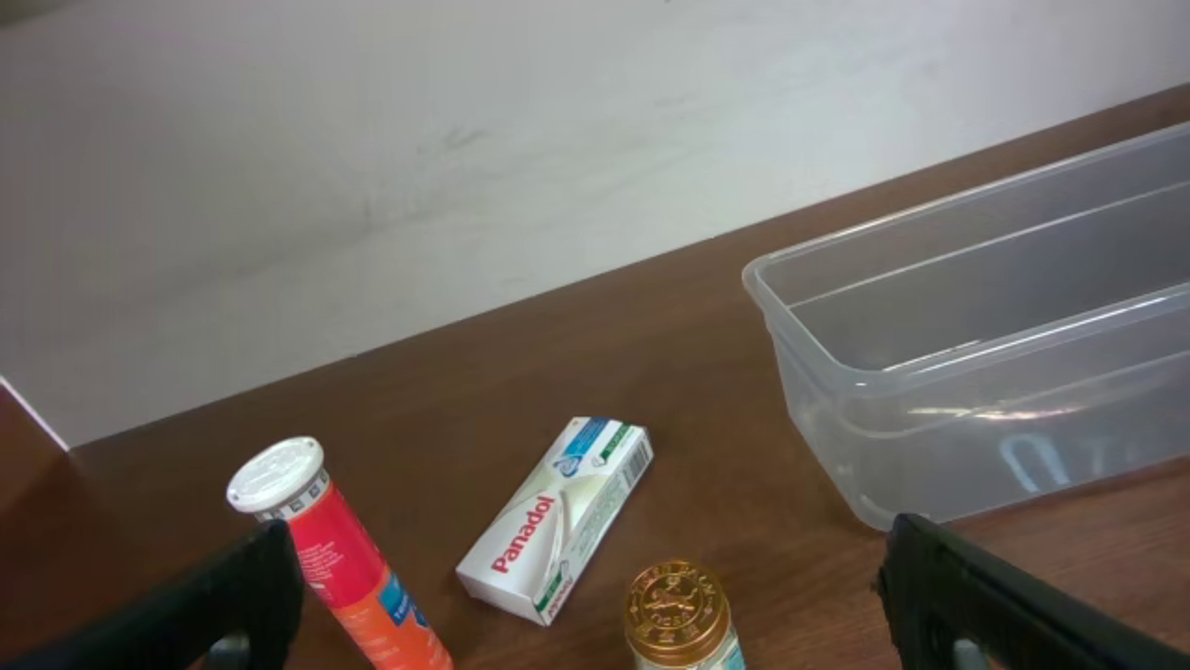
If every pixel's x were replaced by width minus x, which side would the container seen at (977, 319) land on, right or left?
left
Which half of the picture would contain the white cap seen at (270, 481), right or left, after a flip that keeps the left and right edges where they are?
left
